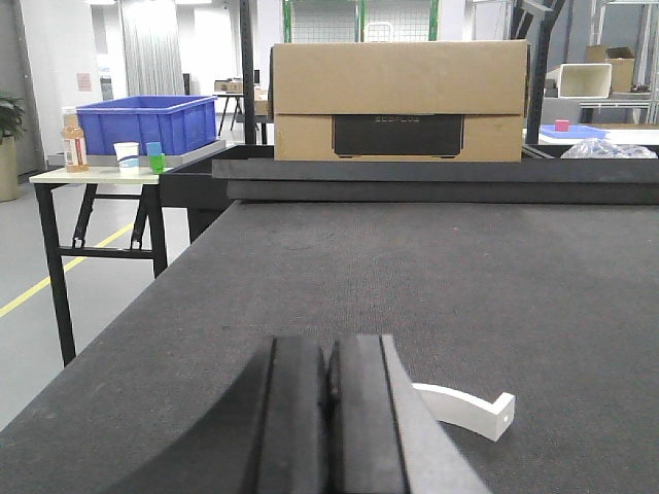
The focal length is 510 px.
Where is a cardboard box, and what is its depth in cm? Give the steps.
Position in the image: (344, 107)
Edge pixels: (274, 103), (524, 100)
Size in pixels = sqrt((524 - 274)^2 + (103 - 100)^2) = 250 px
Real size: about 46.9 cm
Depth = focal length * real size / size in pixels = 510 * 46.9 / 250 = 95.7 cm
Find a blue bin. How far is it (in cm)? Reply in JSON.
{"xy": [175, 120], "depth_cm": 145.5}
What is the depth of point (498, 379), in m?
0.407
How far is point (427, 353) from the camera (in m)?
0.446
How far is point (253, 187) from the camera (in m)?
0.987
